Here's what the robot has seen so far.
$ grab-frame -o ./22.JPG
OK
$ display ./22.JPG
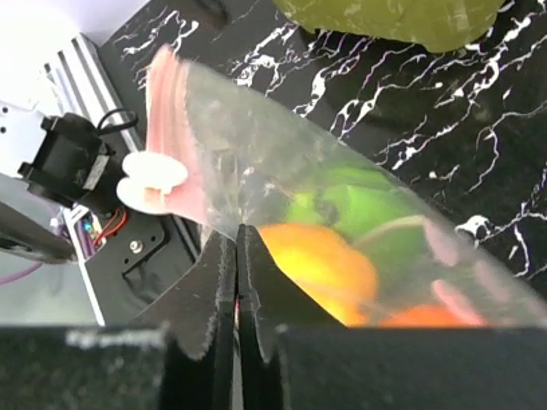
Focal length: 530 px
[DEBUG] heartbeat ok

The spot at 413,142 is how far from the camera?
around 485 mm
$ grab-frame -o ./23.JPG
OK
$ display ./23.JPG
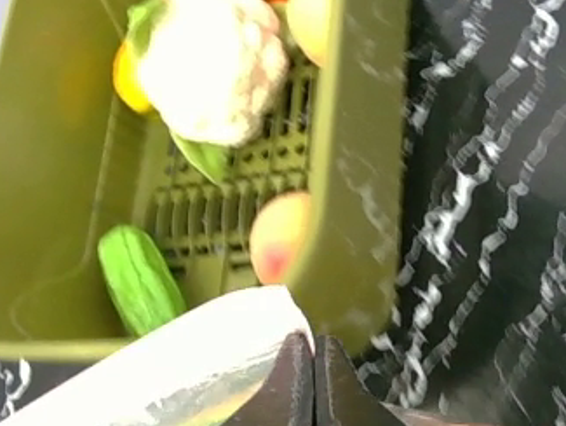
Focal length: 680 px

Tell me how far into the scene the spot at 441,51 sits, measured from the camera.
around 522 mm
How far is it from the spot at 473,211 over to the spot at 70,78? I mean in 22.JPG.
around 585 mm
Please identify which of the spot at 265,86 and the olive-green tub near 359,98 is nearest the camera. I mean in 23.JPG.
the olive-green tub near 359,98
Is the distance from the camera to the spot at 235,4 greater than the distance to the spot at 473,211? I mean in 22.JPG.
yes
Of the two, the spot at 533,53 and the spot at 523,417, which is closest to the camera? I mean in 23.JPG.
the spot at 523,417
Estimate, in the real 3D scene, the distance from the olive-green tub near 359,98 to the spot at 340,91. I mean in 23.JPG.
around 35 mm
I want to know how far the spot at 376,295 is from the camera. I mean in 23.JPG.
around 427 mm
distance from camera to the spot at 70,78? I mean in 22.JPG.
around 745 mm
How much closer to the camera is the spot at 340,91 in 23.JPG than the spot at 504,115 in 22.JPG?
104 mm
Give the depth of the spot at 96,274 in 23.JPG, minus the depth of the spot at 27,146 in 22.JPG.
80 mm
